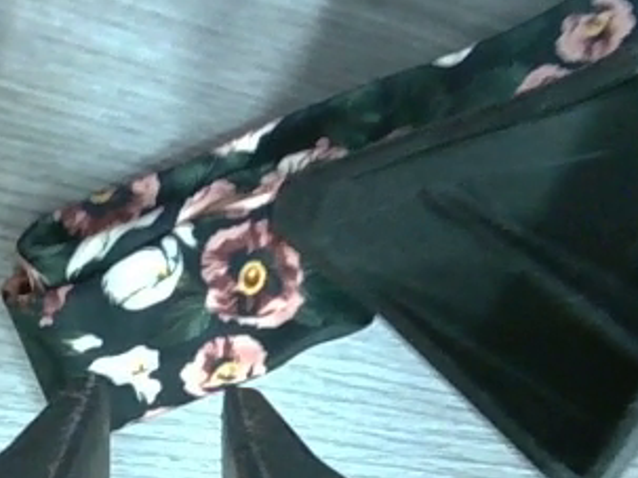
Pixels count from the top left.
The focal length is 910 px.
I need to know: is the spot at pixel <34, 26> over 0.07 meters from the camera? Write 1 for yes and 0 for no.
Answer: 1
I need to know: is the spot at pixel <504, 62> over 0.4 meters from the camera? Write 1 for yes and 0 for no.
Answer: 0
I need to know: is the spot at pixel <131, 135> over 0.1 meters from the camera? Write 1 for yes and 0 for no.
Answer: 1
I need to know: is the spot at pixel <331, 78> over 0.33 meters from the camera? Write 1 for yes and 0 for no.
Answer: 0
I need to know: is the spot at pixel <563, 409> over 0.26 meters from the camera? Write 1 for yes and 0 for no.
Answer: 0
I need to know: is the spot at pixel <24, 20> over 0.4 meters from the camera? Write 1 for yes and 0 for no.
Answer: 0
